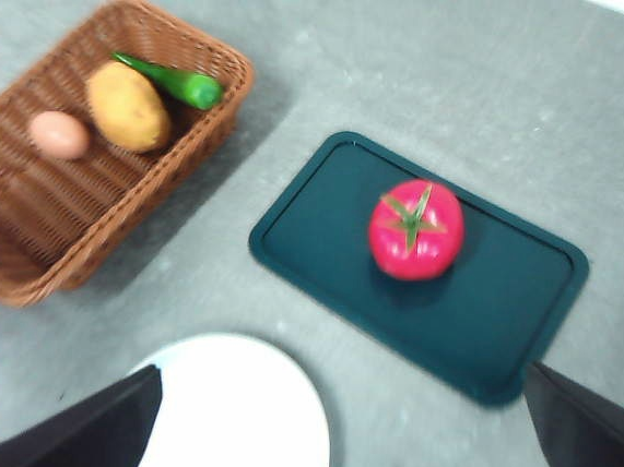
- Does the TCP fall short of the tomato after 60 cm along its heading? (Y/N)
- N.
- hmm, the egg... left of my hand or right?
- Easy: left.
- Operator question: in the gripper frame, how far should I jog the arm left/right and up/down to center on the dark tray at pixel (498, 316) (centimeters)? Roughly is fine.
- You'd move 13 cm to the right and 12 cm down.
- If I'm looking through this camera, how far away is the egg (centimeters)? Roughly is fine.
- Depth: 44 cm.
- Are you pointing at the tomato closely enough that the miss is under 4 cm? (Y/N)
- N.
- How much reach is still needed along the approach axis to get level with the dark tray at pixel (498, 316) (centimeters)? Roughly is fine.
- About 26 cm, forward only.
